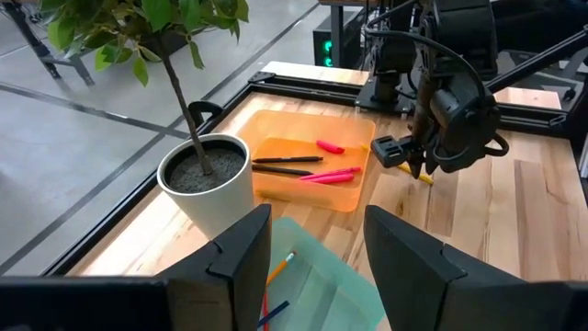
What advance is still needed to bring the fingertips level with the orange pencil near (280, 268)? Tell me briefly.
That'd be 263 mm.

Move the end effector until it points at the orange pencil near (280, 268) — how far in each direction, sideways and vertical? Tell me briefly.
That's 33 mm left and 231 mm down.

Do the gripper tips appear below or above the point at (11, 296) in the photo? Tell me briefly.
The gripper tips appear above the point at (11, 296) in the photo.

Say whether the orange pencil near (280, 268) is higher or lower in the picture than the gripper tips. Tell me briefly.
In the picture, the orange pencil near (280, 268) appears lower than the gripper tips.

